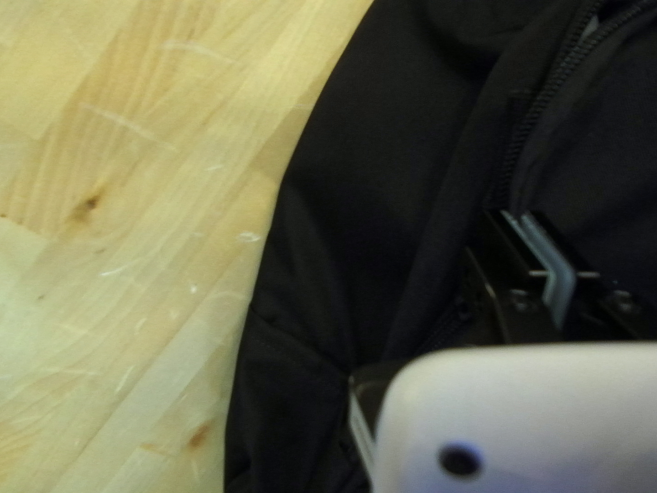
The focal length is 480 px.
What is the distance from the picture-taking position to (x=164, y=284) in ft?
0.880

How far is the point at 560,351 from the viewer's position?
0.262 feet

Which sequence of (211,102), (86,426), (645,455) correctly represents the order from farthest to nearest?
1. (86,426)
2. (211,102)
3. (645,455)

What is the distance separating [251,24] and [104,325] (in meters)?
0.178

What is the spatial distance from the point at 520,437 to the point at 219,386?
0.271 metres

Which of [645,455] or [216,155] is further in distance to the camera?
[216,155]

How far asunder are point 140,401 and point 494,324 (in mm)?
249

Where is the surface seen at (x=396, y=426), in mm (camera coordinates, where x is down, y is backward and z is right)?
(26, -71, 10)

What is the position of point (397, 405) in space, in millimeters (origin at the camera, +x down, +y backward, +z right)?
(24, -74, 11)

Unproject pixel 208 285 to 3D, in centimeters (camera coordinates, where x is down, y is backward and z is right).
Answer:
(2.2, -27.9, -7.0)

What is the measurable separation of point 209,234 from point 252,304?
0.154 feet

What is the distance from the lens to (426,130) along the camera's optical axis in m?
0.237

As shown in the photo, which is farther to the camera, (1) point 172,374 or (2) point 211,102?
(1) point 172,374

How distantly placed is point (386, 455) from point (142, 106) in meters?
0.210

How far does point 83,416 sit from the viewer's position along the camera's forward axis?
0.281m

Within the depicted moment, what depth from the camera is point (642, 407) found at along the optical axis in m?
0.070

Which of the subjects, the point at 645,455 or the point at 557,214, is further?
the point at 557,214

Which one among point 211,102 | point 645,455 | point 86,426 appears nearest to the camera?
point 645,455

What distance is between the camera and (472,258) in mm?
141

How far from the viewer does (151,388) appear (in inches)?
11.48

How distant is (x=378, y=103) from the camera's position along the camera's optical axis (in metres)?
0.244

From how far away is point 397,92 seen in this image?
0.795ft
